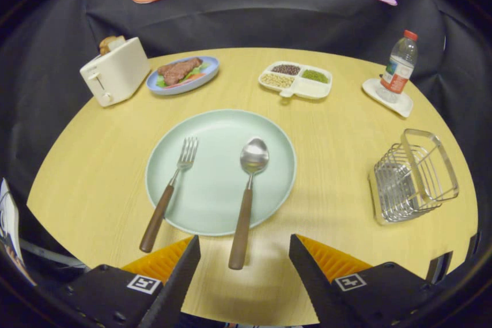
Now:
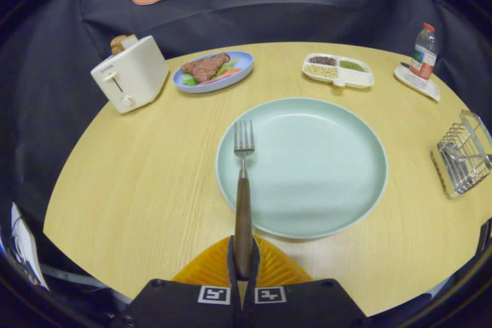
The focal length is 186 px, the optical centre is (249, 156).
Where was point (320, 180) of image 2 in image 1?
[227, 183]
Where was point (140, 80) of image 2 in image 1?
[119, 80]
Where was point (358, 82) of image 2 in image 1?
[310, 93]
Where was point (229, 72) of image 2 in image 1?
[195, 76]
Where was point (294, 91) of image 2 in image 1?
[242, 100]
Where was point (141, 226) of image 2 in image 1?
[97, 202]
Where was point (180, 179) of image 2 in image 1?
[128, 169]
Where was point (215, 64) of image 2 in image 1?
[184, 69]
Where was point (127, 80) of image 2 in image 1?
[108, 80]
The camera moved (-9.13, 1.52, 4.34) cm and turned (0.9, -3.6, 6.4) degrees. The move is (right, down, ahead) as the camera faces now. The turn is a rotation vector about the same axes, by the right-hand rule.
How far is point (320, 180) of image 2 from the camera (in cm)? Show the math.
Match in image 1: (227, 183)
Lens distortion: too large to triangulate
Estimated depth ≈ 20.3 cm
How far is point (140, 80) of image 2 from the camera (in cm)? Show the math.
Match in image 1: (119, 80)
Lens distortion: too large to triangulate
Estimated depth ≈ 32.8 cm
